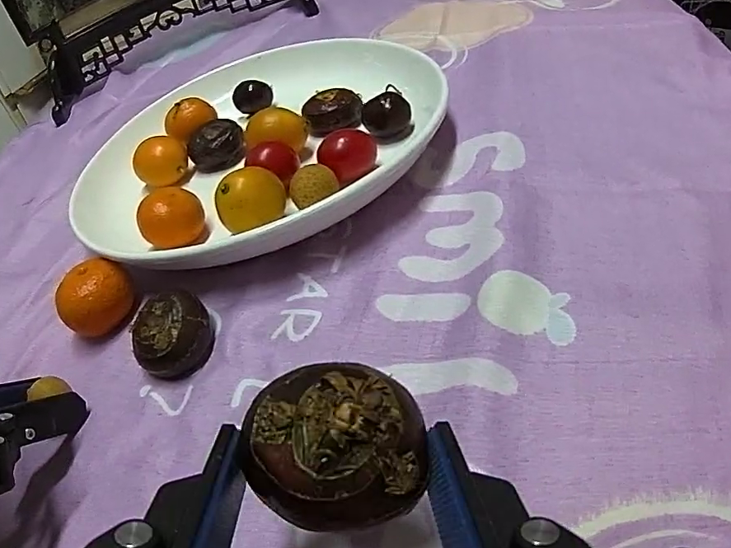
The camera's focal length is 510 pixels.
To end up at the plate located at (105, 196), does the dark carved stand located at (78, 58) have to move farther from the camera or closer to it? closer
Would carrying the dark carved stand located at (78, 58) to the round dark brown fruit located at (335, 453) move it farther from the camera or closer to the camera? closer
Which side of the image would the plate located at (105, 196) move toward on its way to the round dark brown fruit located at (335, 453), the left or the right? right
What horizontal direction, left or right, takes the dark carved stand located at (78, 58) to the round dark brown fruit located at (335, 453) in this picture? right
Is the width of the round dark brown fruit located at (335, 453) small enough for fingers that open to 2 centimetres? no
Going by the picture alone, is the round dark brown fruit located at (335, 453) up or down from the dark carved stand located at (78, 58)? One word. down
